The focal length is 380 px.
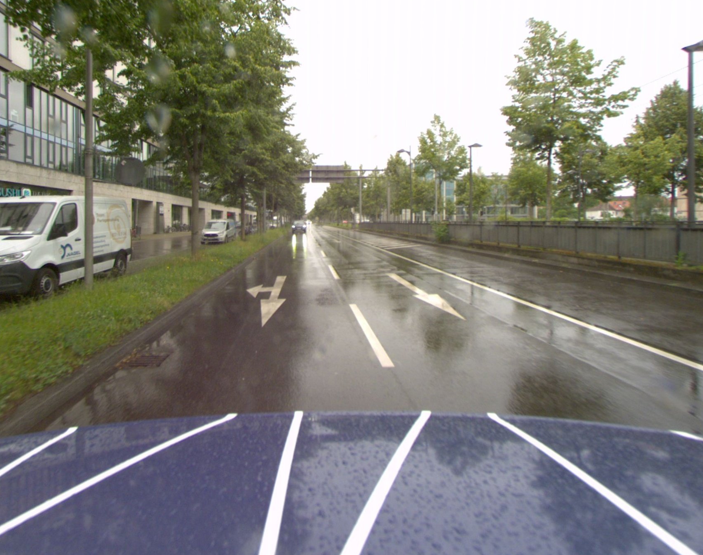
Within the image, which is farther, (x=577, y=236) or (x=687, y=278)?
(x=577, y=236)

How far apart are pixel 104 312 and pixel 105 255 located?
455cm

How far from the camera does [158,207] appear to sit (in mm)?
38360

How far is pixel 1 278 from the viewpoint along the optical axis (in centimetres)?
605

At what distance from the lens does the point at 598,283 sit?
31.9 ft

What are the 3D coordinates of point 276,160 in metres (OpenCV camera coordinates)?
(-4.35, -6.66, 20.49)

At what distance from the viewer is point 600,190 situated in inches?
1697

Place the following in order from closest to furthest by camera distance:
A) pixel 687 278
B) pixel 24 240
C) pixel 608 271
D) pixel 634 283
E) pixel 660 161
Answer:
pixel 24 240, pixel 687 278, pixel 634 283, pixel 608 271, pixel 660 161

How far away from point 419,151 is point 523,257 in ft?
40.5

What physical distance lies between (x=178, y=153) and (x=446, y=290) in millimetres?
9712

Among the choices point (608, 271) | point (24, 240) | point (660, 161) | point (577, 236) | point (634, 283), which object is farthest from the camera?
point (660, 161)

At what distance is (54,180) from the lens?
2180 centimetres

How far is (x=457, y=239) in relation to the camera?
65.0 feet

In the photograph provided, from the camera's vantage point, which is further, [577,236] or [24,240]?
[577,236]

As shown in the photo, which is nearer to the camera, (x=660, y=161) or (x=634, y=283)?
(x=634, y=283)

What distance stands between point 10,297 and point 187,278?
141 inches

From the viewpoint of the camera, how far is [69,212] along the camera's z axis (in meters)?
7.96

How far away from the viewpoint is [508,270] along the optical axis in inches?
596

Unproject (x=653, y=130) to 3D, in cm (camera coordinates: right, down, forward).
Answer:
(2436, -1227, 3322)

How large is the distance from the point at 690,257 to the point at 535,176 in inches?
1043

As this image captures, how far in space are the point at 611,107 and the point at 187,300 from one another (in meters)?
12.9

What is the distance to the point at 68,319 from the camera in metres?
5.01

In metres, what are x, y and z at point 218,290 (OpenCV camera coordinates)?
(-3.30, 0.33, 9.04)
